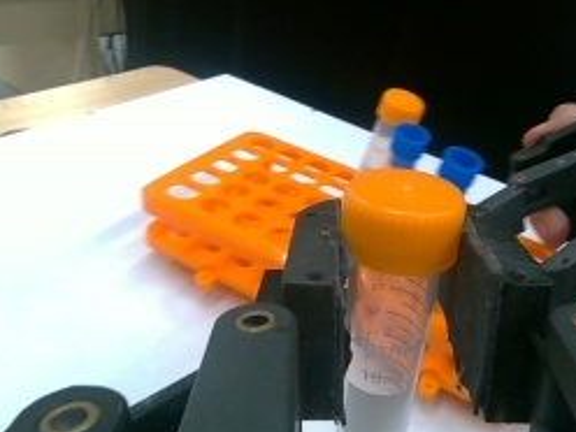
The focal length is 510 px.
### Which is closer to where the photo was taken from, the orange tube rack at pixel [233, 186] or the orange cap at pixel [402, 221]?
For the orange tube rack at pixel [233, 186] versus the orange cap at pixel [402, 221], closer to the camera is the orange cap.

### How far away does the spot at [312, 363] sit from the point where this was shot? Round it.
The camera is separated from the spot at [312, 363] by 0.08 metres.

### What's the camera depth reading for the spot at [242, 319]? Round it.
Measured from the camera, the spot at [242, 319] is 0.08 metres away.

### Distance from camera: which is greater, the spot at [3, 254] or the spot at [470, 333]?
Between the spot at [3, 254] and the spot at [470, 333], the object deeper in the scene is the spot at [3, 254].

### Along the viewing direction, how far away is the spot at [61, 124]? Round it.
The distance from the camera to the spot at [61, 124] is 0.45 metres.

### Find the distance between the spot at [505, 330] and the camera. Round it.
The spot at [505, 330] is at a depth of 0.08 metres.

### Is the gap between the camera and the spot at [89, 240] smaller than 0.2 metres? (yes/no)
no

